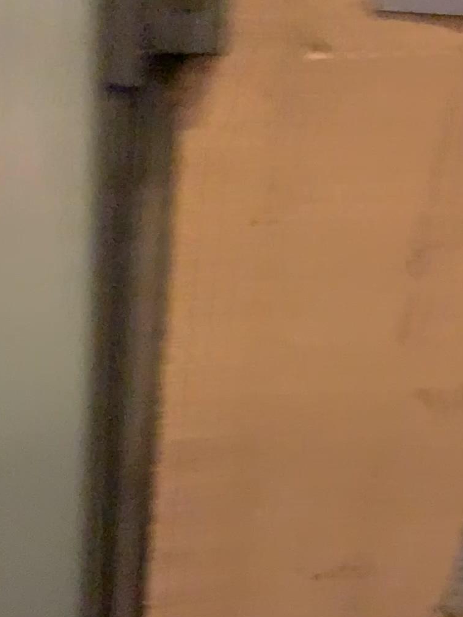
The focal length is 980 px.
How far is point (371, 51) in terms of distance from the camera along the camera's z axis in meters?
0.72

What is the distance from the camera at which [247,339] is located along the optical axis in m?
0.79

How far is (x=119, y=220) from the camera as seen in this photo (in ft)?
2.40

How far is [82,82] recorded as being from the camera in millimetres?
662

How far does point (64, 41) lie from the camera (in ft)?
2.13

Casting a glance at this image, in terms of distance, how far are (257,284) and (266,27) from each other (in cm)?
20

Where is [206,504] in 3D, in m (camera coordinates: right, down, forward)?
(-0.02, 0.17, 0.86)

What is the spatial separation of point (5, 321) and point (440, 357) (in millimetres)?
377

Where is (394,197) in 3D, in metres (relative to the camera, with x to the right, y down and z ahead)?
(0.13, -0.09, 0.78)

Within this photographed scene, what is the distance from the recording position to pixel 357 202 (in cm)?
77

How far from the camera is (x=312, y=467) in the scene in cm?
87

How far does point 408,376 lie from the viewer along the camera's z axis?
0.86m

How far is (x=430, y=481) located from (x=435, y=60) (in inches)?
15.7

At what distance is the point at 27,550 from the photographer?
2.69ft

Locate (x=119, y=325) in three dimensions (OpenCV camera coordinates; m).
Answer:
(-0.09, 0.01, 0.76)
